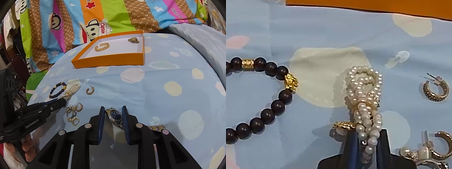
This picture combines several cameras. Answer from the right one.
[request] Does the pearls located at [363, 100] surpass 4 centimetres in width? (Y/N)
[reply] N.
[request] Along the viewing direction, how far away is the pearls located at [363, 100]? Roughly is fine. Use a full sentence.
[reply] The z-distance from the camera to the pearls located at [363, 100] is 0.14 metres.
